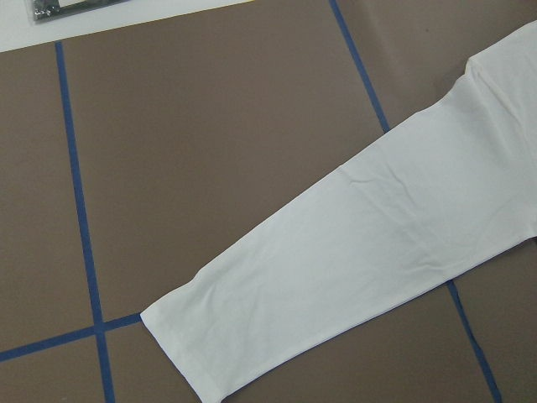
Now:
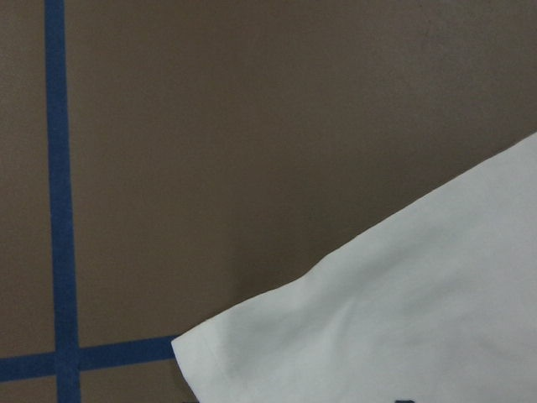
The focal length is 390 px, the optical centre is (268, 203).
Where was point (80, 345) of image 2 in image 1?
[104, 320]
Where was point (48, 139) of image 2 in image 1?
[80, 241]
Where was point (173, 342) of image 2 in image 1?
[140, 314]
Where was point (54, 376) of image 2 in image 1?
[94, 335]
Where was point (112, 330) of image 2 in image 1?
[115, 313]
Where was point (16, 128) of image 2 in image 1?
[66, 238]
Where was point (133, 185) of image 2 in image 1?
[117, 254]
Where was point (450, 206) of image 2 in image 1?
[253, 239]
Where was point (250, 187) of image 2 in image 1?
[166, 246]
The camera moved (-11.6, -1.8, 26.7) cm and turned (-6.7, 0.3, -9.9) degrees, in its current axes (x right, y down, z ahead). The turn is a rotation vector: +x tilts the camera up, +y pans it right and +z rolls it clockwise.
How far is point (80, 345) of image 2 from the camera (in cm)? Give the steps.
Same point in image 1: (104, 320)
Lens distortion: small
Without the rotation = (104, 320) rotated by (6.7, -0.3, 9.9) degrees = (92, 243)
Shift in y = 243 - 345 = -102 px
Pixels from centre = 243 - 203 = 40 px
Depth = (focal length * move down - pixels from centre * move ahead) / shift = (390 * (-1.8) - 40 * 26.7) / (-102) = (-702 - 1068) / (-102) = -1770 / (-102) = 17.4 cm
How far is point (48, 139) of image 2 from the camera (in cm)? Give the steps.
Same point in image 1: (80, 241)
Lens distortion: small
Without the rotation = (80, 241) rotated by (6.7, -0.3, 9.9) degrees = (78, 162)
Shift in x = 78 - 48 = 30 px
Pixels from centre = 78 - 268 = -190 px
Depth = (focal length * move right - pixels from centre * move ahead) / shift = (390 * (-11.6) - (-190) * 26.7) / 30 = (-4524 - (-5073)) / 30 = 549 / 30 = 18.3 cm
